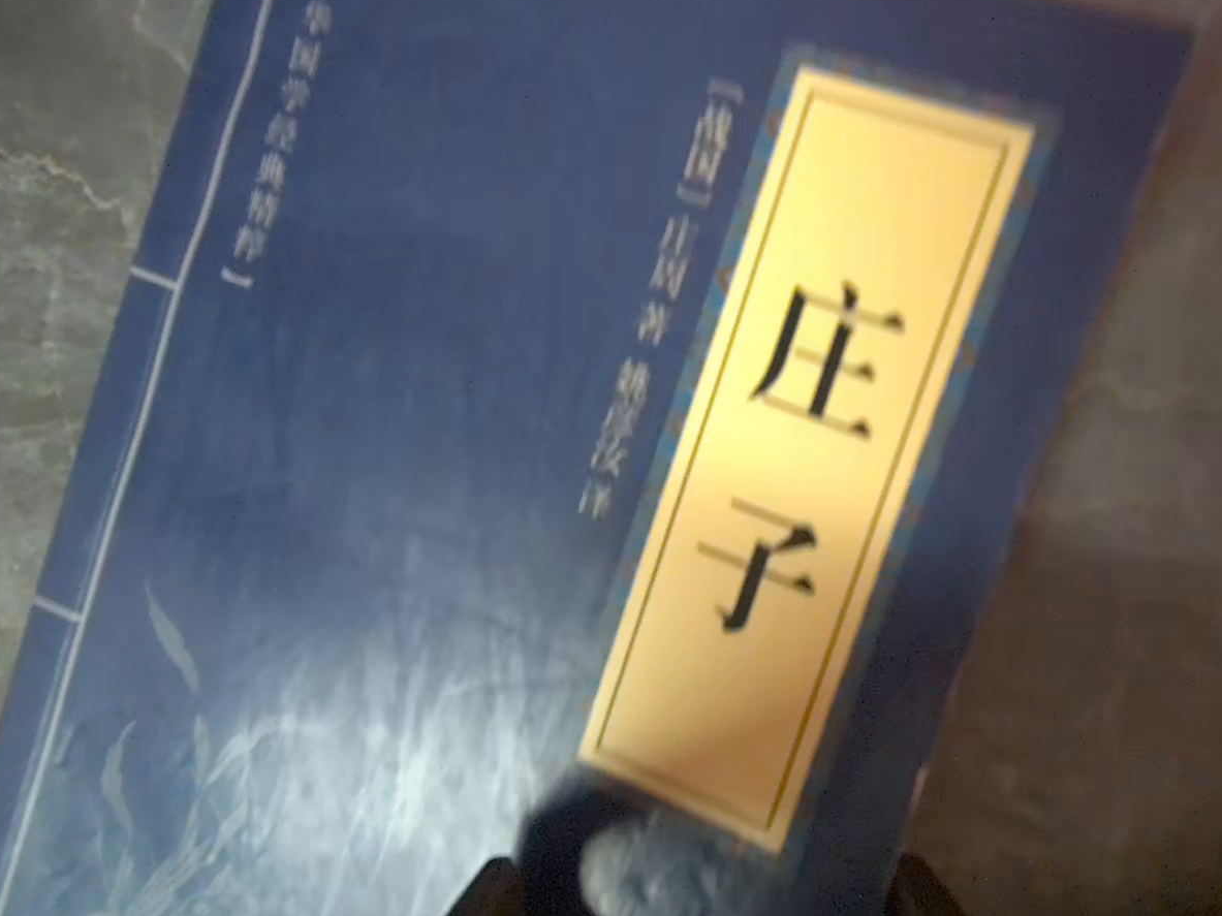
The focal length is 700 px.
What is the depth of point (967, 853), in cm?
10.1
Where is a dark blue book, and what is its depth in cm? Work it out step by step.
Pixel: (635, 230)
Edges: (90, 416), (951, 680)
Size in pixels = √((951 - 90)² + (680 - 416)²) = 901 px
Real size ≈ 13.2 cm
Depth = focal length · real size / size in pixels = 700 · 13.2 / 901 = 10.3 cm
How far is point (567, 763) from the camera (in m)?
0.10
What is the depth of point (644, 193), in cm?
9.5
